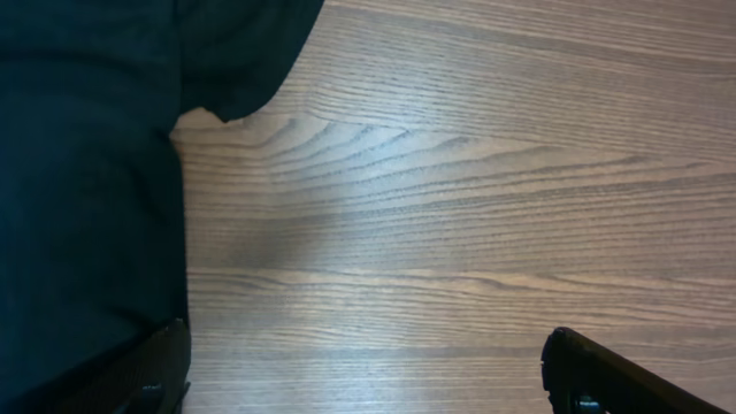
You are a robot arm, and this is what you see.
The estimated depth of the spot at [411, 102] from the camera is 31 cm.
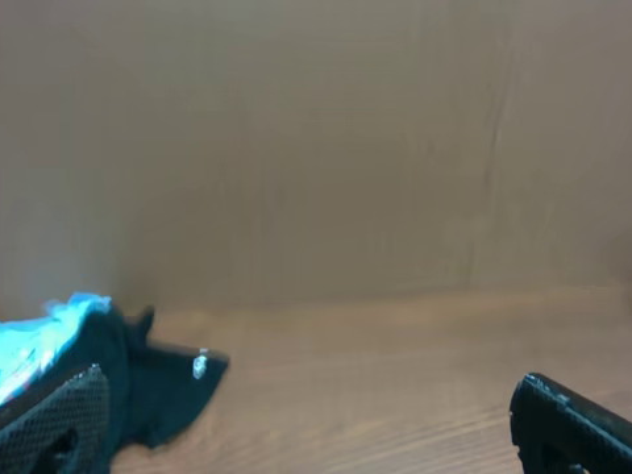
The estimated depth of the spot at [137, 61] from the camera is 50 cm.
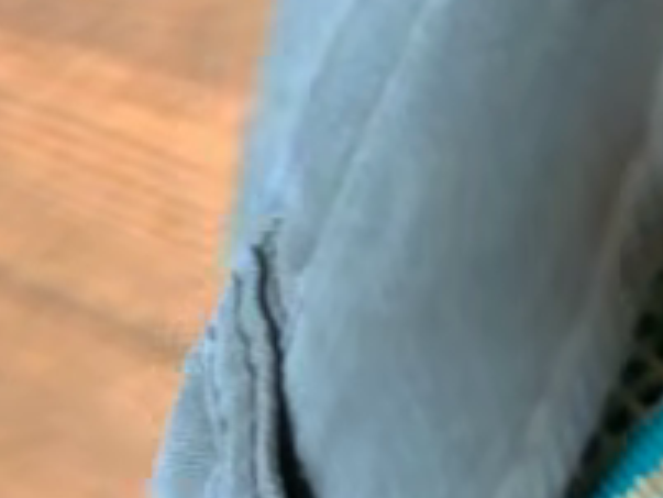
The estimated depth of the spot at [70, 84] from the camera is 34 cm.
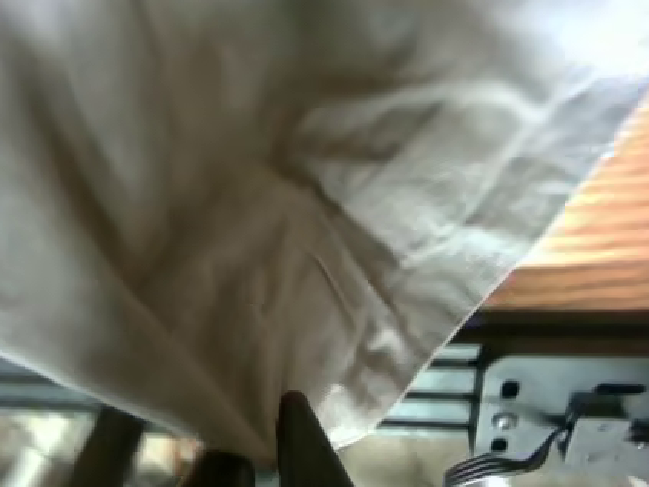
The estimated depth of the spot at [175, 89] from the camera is 15 cm.
